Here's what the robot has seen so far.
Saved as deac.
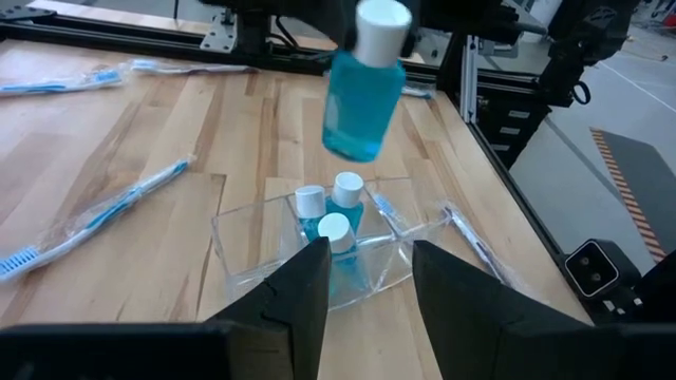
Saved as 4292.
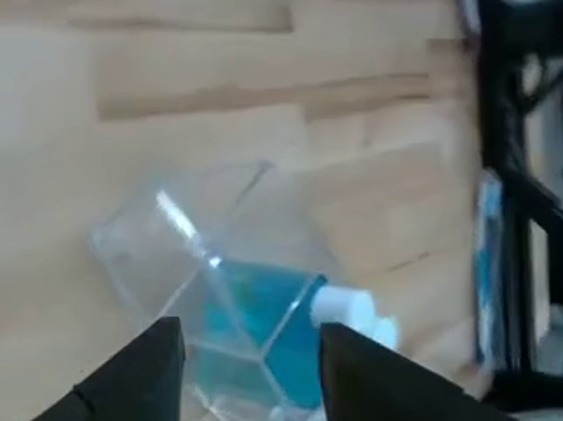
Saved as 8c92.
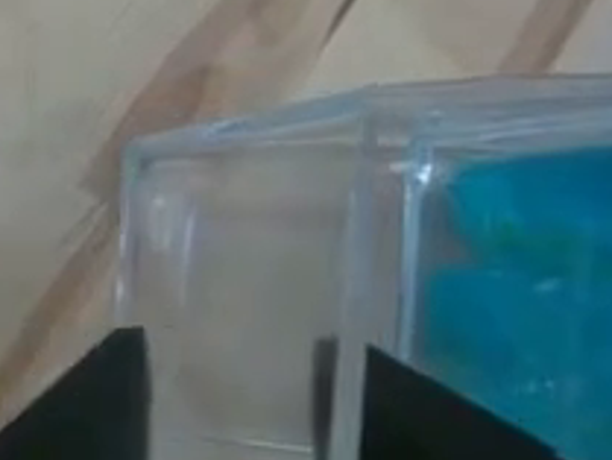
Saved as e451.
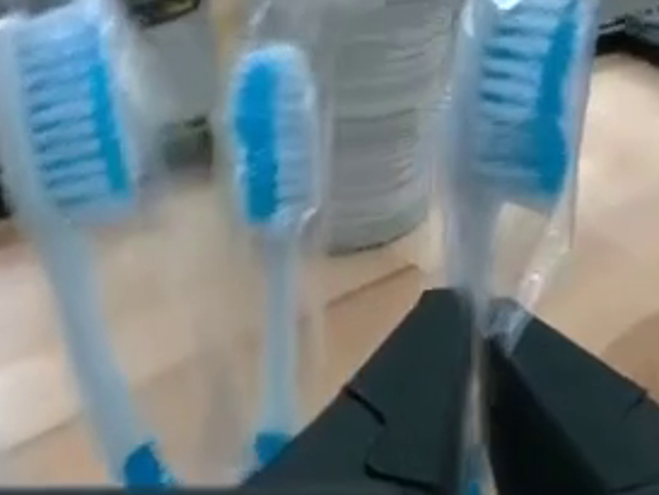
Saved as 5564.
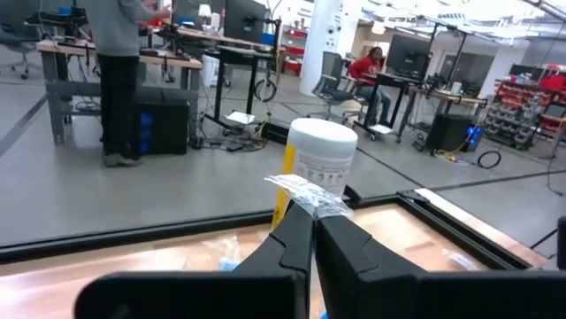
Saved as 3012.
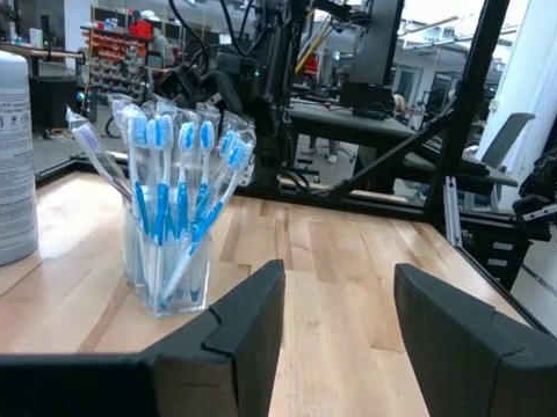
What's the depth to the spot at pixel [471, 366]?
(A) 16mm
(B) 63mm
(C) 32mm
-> (B)
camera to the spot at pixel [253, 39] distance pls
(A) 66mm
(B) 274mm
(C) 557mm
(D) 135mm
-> (C)
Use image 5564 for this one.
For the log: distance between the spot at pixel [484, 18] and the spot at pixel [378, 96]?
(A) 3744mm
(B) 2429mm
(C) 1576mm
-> (B)
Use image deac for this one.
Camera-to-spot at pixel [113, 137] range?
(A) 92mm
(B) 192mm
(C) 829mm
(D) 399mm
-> (D)
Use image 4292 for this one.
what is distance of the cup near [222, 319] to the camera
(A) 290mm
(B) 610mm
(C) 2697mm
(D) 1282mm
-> (A)
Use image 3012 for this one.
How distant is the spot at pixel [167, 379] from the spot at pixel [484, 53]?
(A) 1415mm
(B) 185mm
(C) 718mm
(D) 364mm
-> (C)
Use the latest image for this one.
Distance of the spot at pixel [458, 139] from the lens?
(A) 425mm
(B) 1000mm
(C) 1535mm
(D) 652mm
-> (D)
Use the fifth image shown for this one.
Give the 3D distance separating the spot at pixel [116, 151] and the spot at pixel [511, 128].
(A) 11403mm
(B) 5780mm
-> (B)
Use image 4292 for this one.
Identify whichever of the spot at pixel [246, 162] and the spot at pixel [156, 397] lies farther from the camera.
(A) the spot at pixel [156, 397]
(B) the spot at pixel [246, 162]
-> (B)
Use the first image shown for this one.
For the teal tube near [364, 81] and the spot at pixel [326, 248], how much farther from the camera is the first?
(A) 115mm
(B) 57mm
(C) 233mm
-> (B)
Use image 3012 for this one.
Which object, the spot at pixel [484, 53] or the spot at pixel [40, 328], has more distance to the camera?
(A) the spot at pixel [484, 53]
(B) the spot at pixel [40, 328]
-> (A)
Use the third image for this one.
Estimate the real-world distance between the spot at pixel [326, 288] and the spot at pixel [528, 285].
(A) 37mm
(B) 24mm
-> (A)
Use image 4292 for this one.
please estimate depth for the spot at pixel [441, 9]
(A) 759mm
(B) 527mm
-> (B)
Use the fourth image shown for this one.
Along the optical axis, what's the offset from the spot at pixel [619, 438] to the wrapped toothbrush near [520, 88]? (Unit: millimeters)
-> 27mm.
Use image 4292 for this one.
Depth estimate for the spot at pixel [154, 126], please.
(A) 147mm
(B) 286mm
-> (B)
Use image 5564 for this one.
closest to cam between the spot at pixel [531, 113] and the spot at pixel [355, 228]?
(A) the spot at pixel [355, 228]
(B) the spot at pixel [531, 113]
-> (A)
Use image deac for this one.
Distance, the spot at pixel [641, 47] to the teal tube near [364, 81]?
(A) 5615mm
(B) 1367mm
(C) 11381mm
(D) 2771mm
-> (A)
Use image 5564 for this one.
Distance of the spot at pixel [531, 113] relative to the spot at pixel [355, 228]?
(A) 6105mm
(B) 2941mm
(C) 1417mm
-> (A)
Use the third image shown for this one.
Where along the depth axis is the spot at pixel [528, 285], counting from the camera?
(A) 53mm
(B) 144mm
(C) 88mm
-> (B)
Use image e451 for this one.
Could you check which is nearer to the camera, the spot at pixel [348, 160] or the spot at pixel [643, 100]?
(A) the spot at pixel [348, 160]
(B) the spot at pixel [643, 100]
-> (A)
